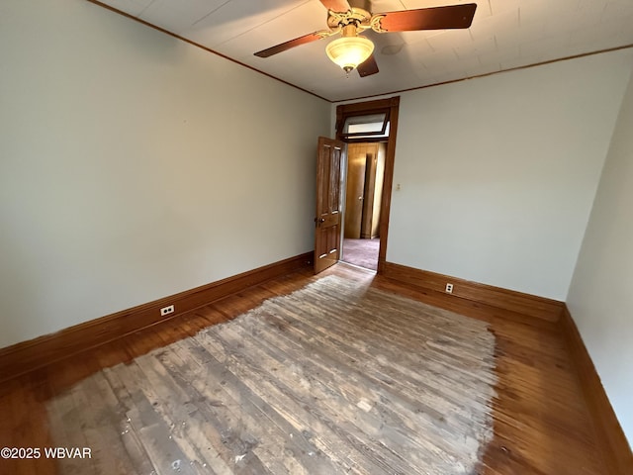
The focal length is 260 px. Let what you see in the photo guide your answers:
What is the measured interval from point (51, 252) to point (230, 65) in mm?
2303

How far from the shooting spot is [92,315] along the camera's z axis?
2.11 m

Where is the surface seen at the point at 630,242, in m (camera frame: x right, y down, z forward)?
(2.03, 0.04, 1.67)

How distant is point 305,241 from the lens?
412 cm

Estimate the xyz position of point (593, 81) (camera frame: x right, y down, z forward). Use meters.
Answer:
(2.50, -1.41, 2.33)

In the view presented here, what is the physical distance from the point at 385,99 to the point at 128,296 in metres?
3.78

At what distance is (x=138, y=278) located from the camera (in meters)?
2.32

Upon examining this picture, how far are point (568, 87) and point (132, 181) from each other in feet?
13.2

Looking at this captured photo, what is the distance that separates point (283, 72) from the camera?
2955mm

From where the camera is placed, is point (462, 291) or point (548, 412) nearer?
point (548, 412)

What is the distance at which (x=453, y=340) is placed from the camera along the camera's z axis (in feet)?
7.87

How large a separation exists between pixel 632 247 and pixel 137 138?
3620 mm

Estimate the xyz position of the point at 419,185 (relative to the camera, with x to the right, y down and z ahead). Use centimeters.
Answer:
(139, -70, 346)

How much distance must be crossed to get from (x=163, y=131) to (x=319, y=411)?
2.54 meters

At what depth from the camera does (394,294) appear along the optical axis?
3.33 meters

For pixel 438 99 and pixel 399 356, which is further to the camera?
pixel 438 99

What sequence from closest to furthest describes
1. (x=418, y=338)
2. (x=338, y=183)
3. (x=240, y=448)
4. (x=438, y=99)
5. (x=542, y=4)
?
(x=240, y=448) → (x=542, y=4) → (x=418, y=338) → (x=438, y=99) → (x=338, y=183)

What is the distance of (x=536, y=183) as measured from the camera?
8.85 feet

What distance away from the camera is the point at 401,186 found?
3.63 meters

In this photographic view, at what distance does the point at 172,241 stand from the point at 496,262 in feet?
11.6

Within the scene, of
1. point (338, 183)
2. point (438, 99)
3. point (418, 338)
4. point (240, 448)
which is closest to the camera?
point (240, 448)

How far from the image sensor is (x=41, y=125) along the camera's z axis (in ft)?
5.65

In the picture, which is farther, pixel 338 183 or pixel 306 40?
pixel 338 183
